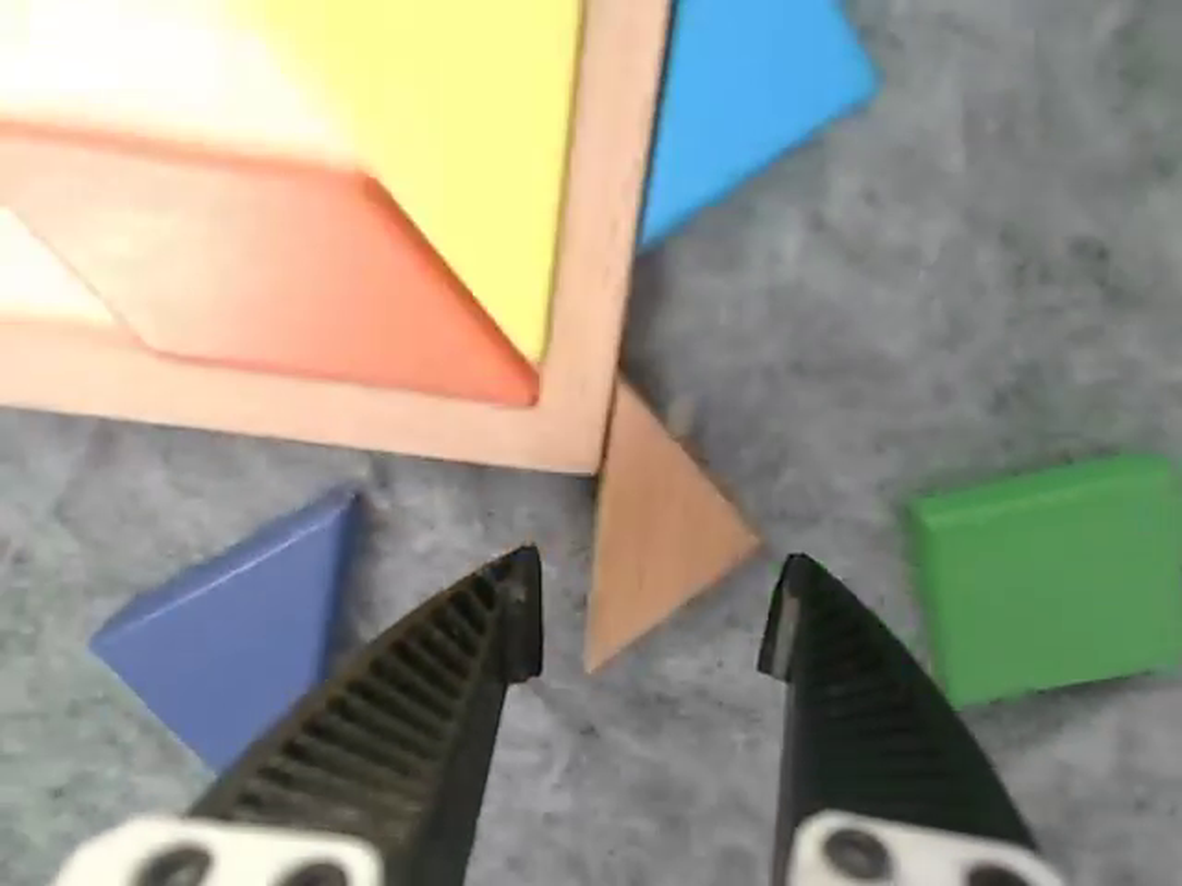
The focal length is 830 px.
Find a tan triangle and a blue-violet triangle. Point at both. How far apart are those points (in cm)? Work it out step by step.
Tan triangle: pixel (658, 528), depth ≈ 11.9 cm
Blue-violet triangle: pixel (241, 621), depth ≈ 12.2 cm
Difference in the image plane ≈ 6.2 cm
Depth difference = 12.2 − 11.9 = 0.3 cm
Total distance = √(difference in the image plane² + depth difference²) = √(6.2² + 0.3²) = 6.2 cm
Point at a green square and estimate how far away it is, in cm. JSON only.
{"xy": [1055, 574], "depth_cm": 12.2}
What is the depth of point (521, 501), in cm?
12.6
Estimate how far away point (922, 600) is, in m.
0.13
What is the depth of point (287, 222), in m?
0.10
